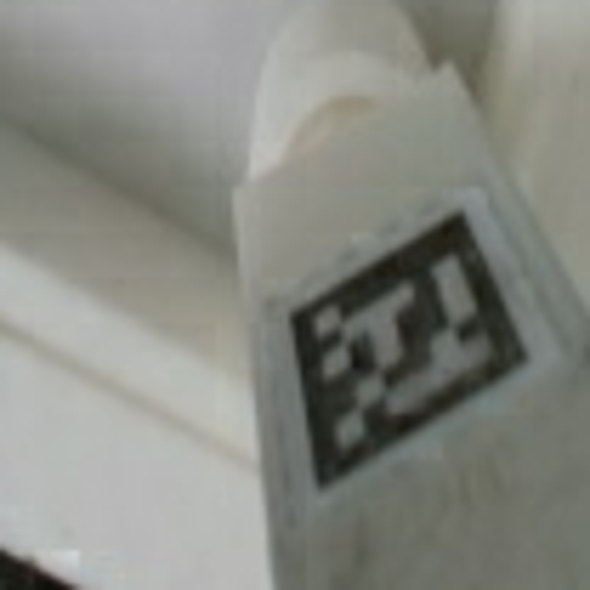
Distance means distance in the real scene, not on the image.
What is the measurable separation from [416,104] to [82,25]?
0.066m

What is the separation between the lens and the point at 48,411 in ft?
0.460

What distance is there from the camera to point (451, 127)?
4.13 inches

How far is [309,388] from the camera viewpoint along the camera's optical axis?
86 millimetres

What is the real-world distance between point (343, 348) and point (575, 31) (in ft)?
0.181

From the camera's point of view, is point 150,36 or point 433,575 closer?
point 433,575

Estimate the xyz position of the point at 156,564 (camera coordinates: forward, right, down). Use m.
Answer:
(0.146, -0.022, 0.024)

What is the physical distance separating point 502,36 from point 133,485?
71 millimetres

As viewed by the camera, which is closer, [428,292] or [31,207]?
[428,292]

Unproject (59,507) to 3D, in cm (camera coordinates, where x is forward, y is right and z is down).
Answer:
(14.4, -3.6, 1.8)

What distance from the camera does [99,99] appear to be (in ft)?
0.504

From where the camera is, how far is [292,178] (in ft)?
0.362

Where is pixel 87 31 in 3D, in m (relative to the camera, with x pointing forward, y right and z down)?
(0.151, -0.034, -0.025)

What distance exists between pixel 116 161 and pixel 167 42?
1.5 cm

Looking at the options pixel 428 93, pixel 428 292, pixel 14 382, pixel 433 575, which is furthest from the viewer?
pixel 14 382

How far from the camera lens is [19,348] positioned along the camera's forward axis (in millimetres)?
138

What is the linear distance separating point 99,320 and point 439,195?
60mm

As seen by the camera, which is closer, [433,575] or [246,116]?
[433,575]

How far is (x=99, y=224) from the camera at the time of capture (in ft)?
0.486

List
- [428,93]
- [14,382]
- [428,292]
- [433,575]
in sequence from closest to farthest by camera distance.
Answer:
[433,575], [428,292], [428,93], [14,382]

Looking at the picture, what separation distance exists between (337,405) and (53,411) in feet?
0.229

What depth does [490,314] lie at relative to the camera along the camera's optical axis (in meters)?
0.083

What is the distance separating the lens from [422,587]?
0.068 metres
